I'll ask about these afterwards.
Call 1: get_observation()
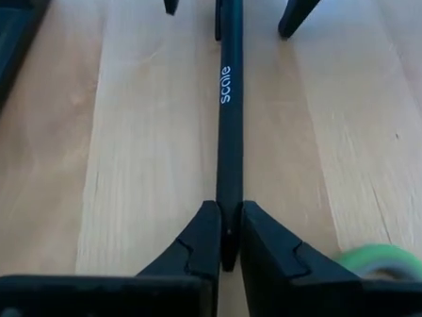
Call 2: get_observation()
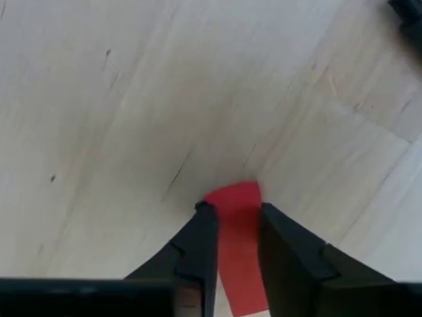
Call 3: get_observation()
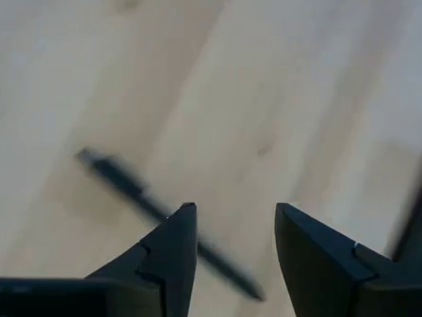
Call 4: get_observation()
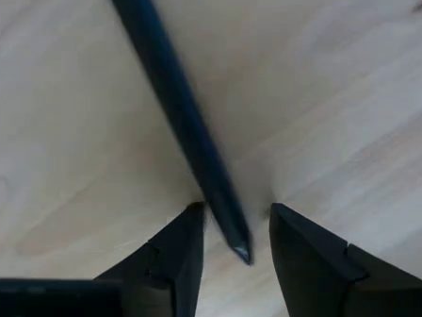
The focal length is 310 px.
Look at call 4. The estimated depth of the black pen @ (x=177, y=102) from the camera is 9 centimetres.
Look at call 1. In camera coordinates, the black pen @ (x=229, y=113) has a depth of 12 centimetres.
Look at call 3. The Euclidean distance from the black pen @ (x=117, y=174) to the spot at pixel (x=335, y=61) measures 17 centimetres.
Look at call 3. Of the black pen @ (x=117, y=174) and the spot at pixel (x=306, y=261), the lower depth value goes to the spot at pixel (x=306, y=261).
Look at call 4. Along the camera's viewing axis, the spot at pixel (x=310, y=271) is 7 centimetres out.
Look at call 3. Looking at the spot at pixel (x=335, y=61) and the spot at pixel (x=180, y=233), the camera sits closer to the spot at pixel (x=180, y=233).
